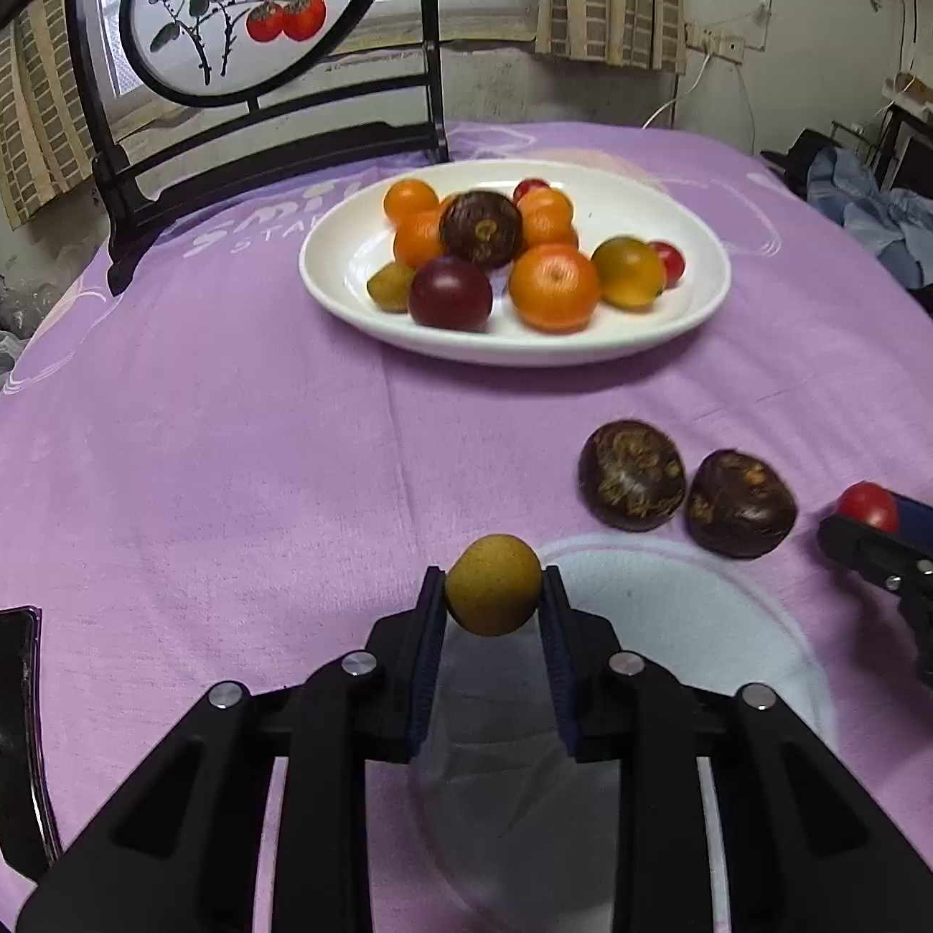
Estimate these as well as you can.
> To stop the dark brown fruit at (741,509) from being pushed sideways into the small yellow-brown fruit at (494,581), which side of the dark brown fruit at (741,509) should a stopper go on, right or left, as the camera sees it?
left
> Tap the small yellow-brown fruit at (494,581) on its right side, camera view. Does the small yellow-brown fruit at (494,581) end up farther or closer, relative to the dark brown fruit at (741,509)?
farther
